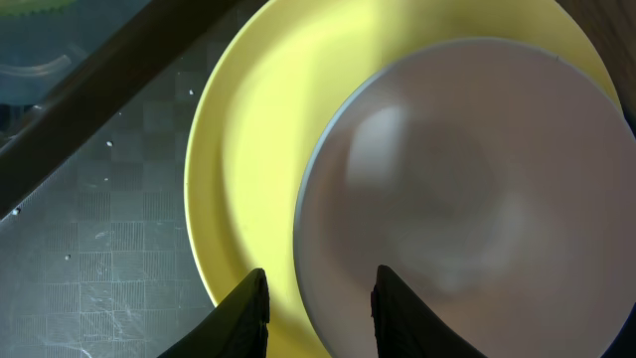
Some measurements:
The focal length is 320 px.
Depth aside, aligning with the yellow plate @ (310, 48) needs a move of 0.002 metres to the left and 0.064 metres up.
Along the gripper's pointing direction, the yellow plate @ (310, 48) lies ahead of the fingertips by 0.071 metres.
